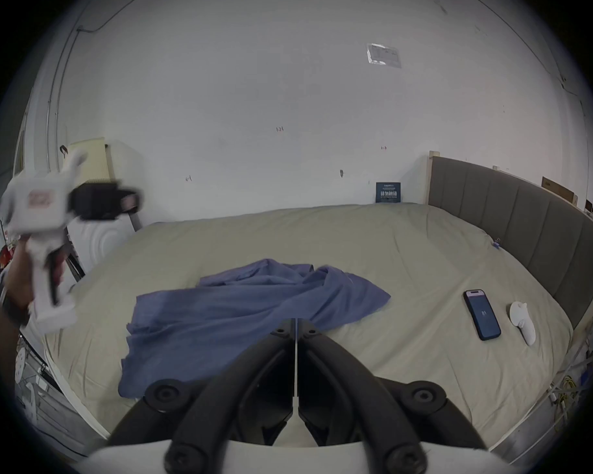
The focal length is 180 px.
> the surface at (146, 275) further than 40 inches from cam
Nope
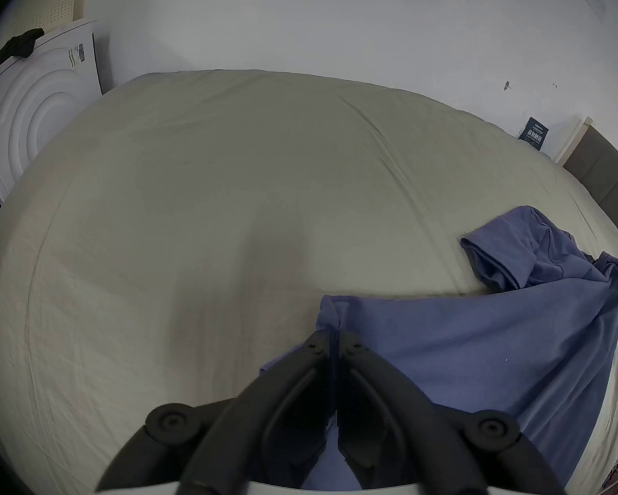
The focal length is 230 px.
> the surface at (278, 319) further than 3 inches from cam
Yep
